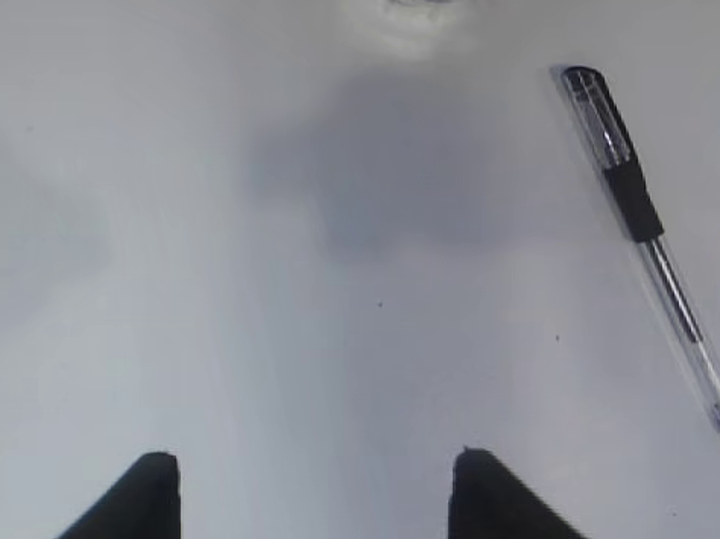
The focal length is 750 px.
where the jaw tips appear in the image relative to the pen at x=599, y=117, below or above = below
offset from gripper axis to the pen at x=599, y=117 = right: 0.103 m, then up: 0.040 m
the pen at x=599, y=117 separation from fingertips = 0.208 m
